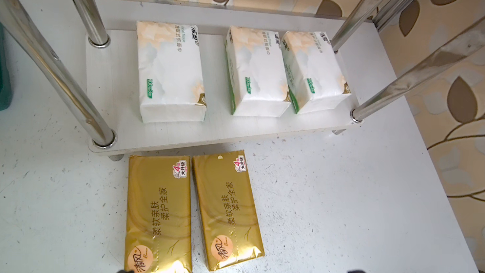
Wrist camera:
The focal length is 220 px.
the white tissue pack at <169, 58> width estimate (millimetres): 85
